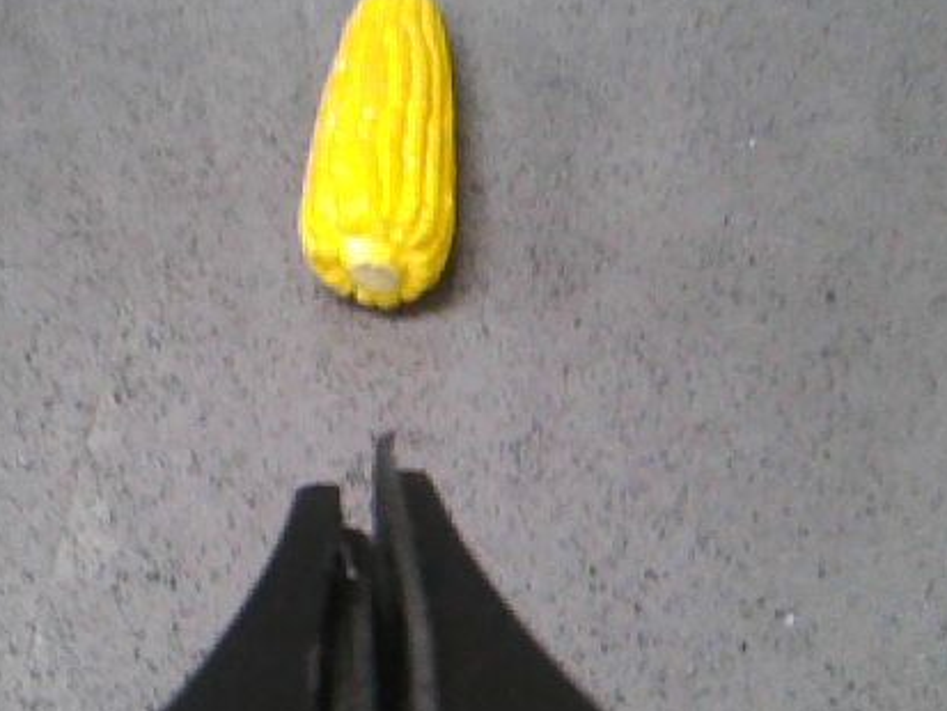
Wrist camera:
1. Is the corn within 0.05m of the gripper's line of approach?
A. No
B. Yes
B
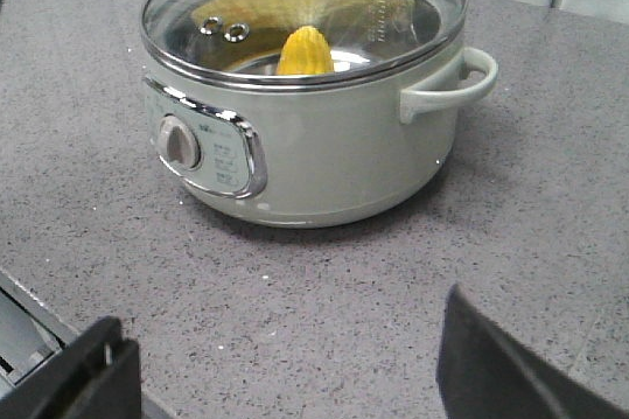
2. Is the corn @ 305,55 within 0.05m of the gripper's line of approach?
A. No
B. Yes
B
